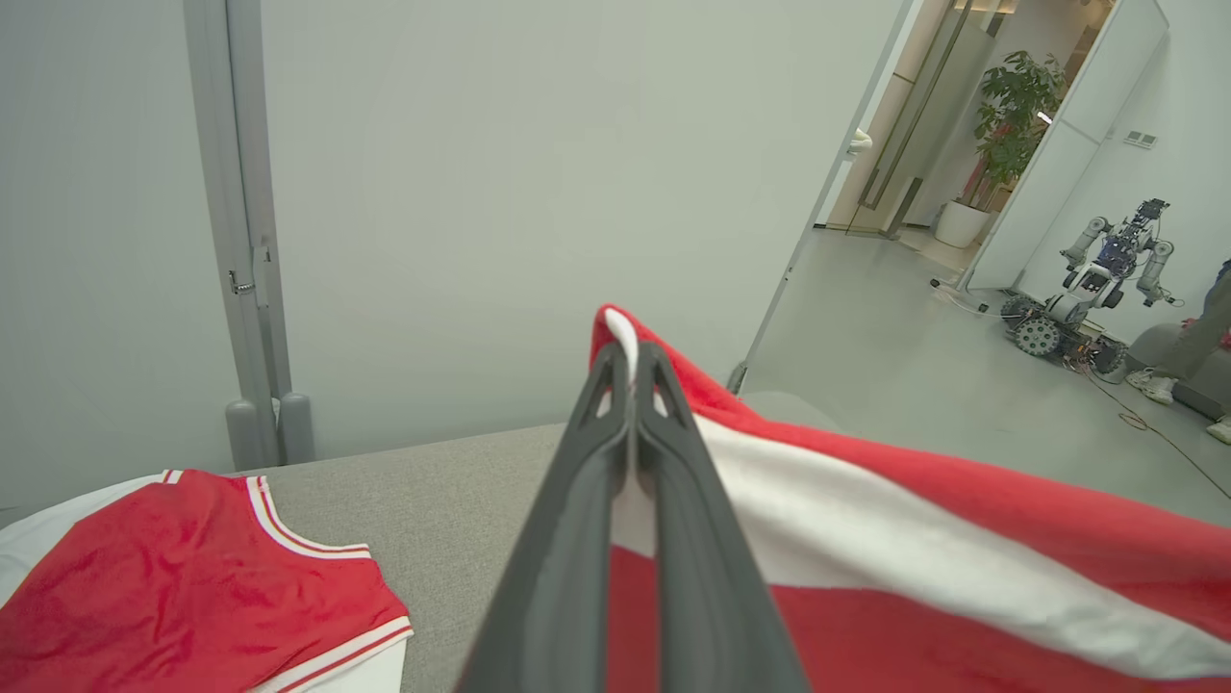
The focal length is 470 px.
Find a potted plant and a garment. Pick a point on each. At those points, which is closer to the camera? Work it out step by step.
Potted plant: pixel (1023, 85), depth ≈ 322.4 cm
Garment: pixel (181, 598), depth ≈ 30.6 cm
Depths: 30.6 < 322.4
Answer: garment
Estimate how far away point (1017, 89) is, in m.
3.242
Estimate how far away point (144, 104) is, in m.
0.445
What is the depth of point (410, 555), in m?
0.405
